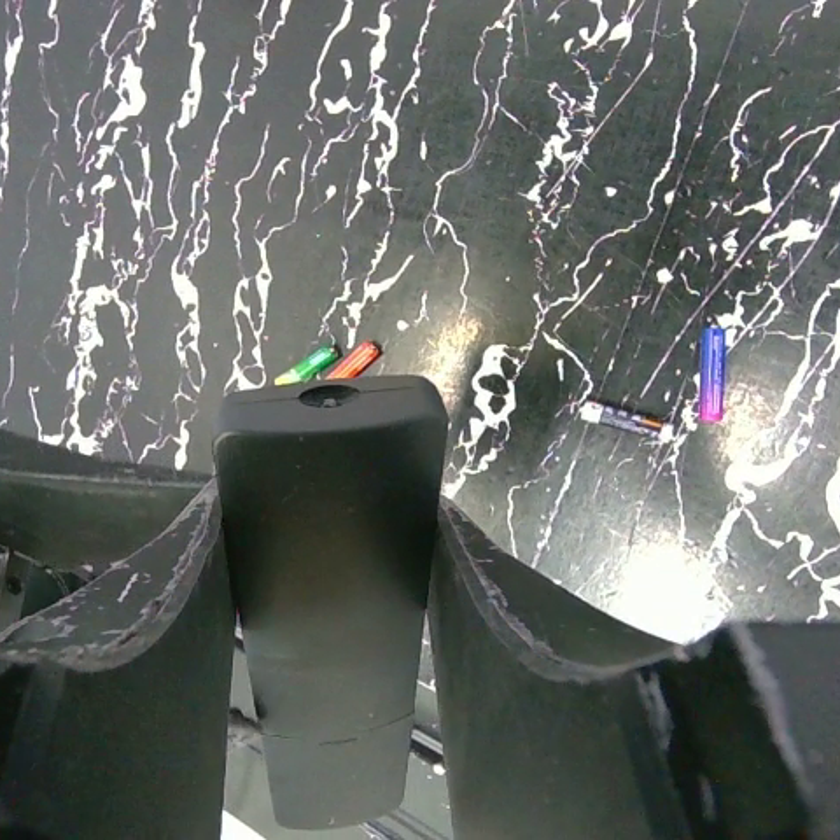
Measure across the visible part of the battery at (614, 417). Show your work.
Actual size: about 4.5 cm
Opposite edges: (580, 408), (673, 433)
Apparent size = sqrt((673 - 580)^2 + (433 - 408)^2) = 96 px
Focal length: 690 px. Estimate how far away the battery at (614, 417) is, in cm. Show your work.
Depth = focal length * actual size / apparent size = 690 * 4.5 / 96 = 32.3 cm
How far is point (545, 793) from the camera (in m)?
0.064
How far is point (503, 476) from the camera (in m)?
0.370
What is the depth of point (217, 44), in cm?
42.5
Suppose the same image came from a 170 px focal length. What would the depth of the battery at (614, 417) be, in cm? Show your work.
Depth = focal length * actual size / apparent size = 170 * 4.5 / 96 = 8.0 cm
